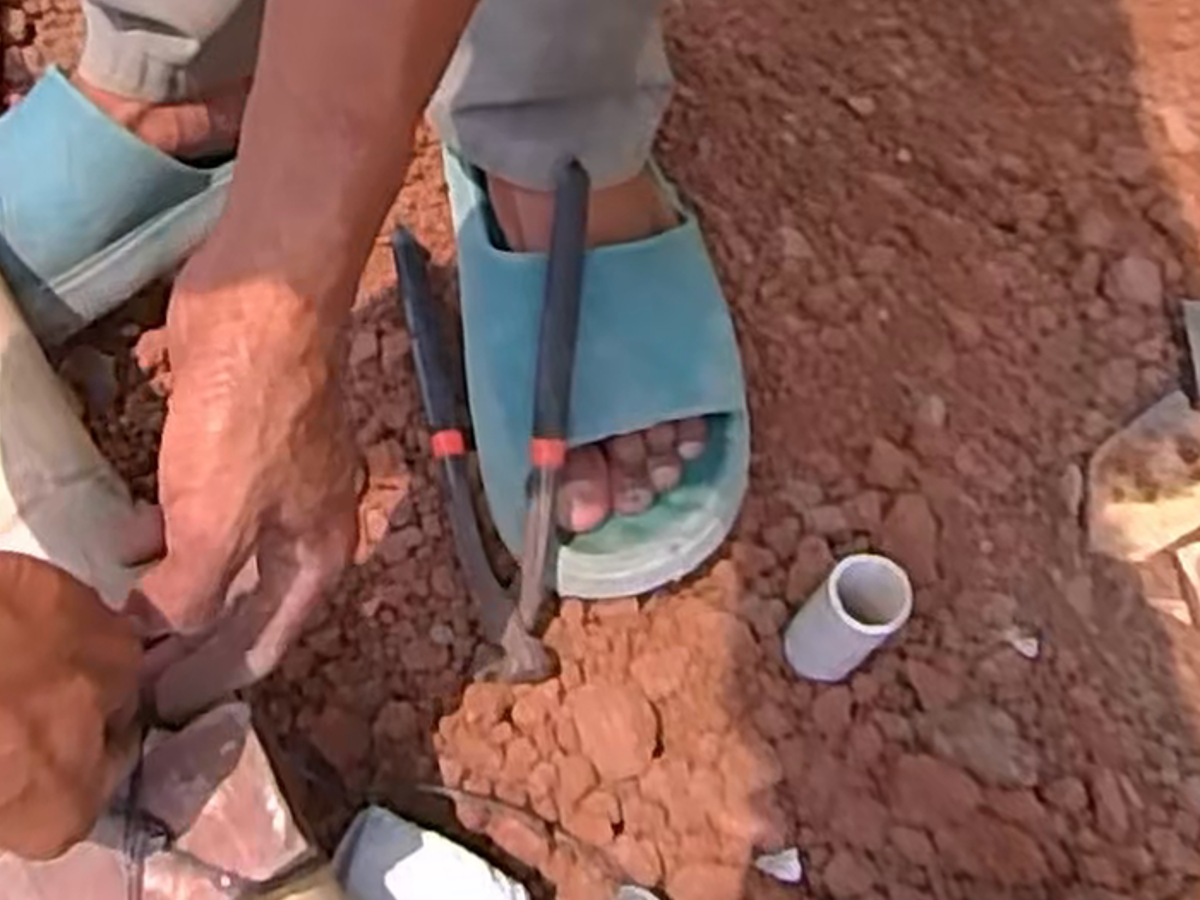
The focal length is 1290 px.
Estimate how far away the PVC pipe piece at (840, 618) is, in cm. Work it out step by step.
Edge pixels: (896, 562), (801, 678)
Actual size ≈ 6.4 cm
Apparent size = sqrt((896 - 801)^2 + (678 - 562)^2) = 150 px
Depth = focal length * actual size / apparent size = 1290 * 6.4 / 150 = 55.0 cm
